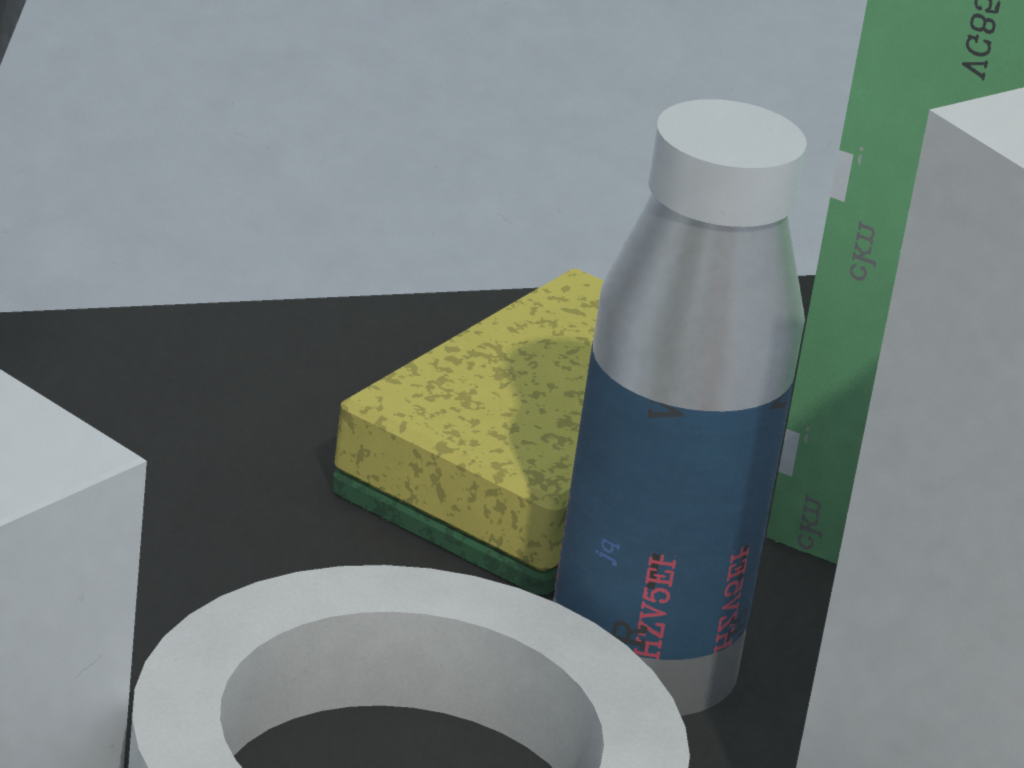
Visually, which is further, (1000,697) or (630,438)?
(630,438)

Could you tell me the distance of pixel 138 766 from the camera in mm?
643

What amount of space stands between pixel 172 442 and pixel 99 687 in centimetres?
14.5

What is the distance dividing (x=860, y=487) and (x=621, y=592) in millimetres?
88

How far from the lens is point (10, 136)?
237.0 cm

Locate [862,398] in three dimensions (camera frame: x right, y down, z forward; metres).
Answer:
(0.078, 0.003, 0.749)

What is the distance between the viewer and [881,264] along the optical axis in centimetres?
73.2

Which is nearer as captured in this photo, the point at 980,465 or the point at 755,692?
the point at 980,465

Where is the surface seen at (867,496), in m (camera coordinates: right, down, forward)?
(0.066, 0.021, 0.623)

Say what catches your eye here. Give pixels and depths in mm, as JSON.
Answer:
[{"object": "bottle", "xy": [689, 399], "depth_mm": 672}]

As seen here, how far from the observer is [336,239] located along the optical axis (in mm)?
2296

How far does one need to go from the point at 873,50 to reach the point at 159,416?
0.20 meters

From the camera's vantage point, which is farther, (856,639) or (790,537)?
(790,537)

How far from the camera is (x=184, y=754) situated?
64.2cm

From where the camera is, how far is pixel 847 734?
644 mm

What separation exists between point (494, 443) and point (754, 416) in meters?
0.09

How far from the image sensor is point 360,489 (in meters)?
0.77

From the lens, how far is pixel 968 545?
23.76 inches
